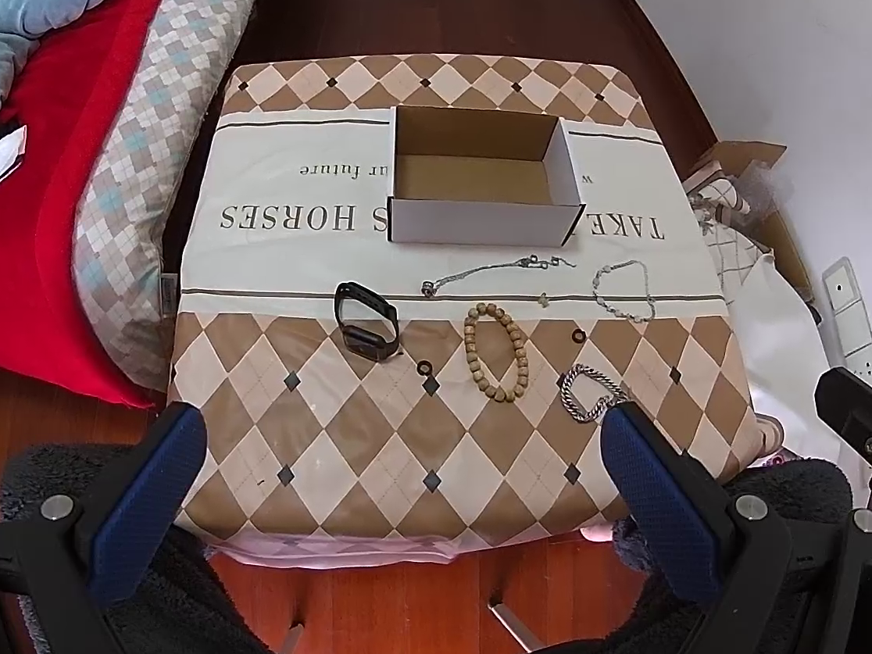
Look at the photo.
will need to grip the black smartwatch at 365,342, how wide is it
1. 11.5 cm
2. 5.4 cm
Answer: 2. 5.4 cm
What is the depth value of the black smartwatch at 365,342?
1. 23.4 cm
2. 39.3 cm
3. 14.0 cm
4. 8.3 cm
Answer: 2. 39.3 cm
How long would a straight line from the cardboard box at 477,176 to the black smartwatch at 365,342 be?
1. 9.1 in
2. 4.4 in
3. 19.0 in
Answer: 1. 9.1 in
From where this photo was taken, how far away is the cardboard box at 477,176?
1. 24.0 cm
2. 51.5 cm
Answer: 2. 51.5 cm
